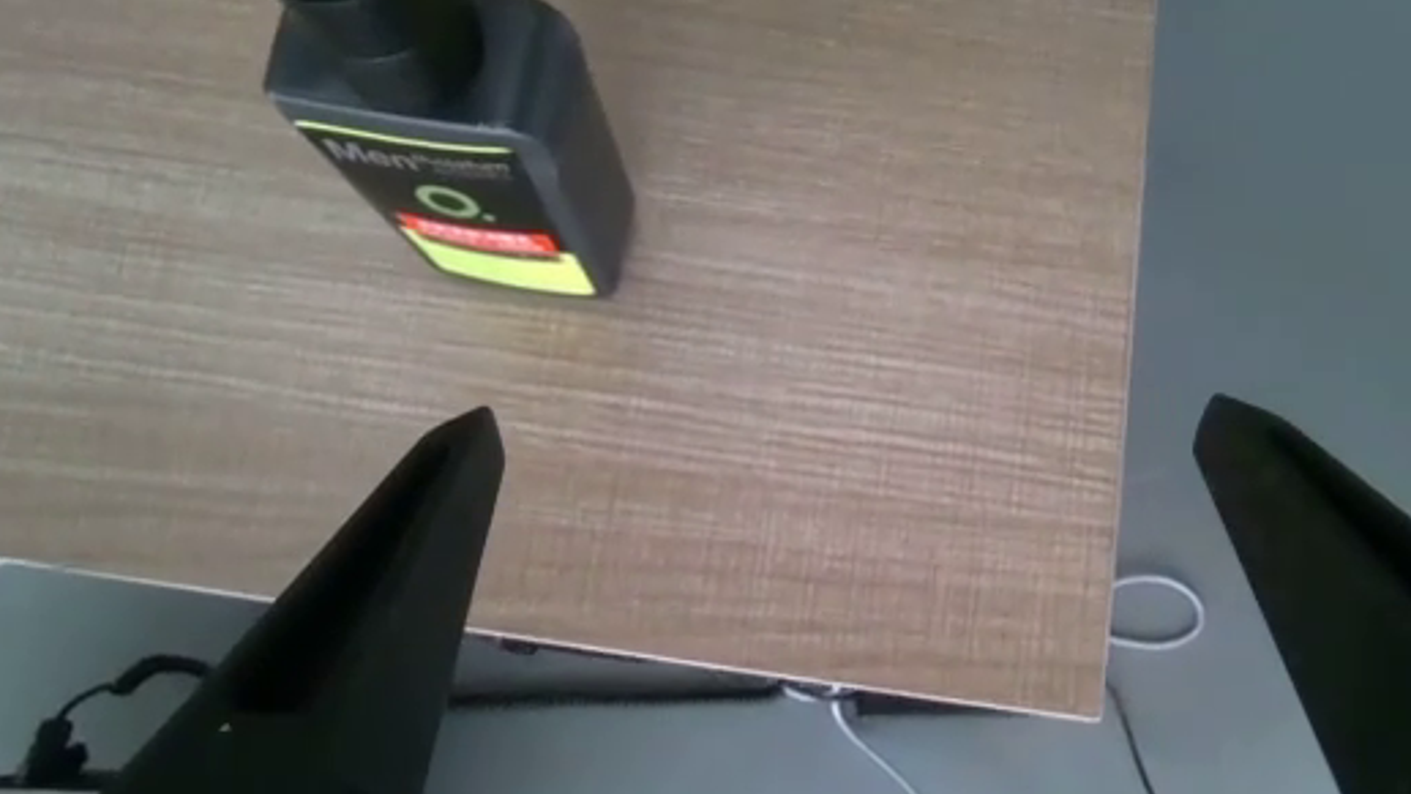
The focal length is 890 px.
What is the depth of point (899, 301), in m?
0.293
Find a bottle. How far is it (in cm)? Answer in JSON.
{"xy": [429, 83], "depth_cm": 18.7}
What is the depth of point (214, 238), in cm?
29.5
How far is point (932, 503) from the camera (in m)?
0.280
